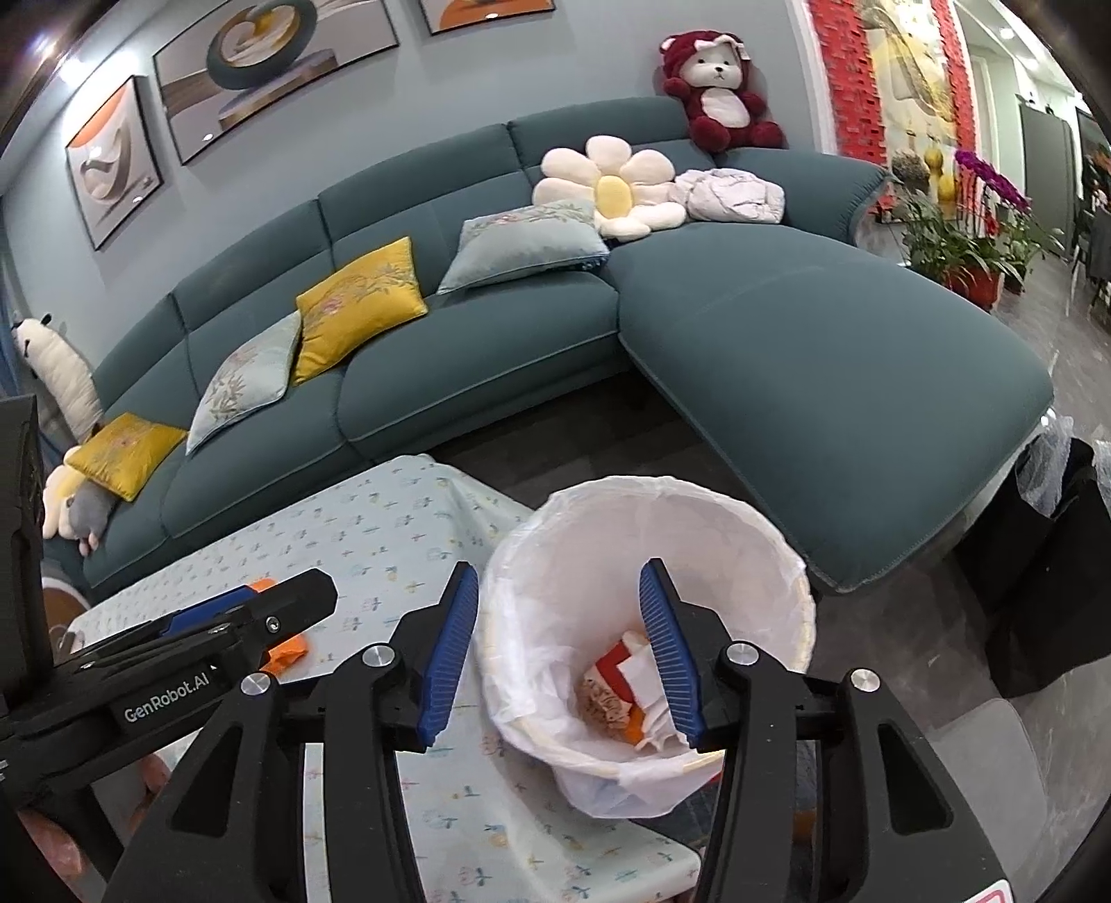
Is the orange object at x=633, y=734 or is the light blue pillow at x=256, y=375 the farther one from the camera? The light blue pillow
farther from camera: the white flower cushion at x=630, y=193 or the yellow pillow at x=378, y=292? The white flower cushion
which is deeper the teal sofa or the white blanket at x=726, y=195 The white blanket
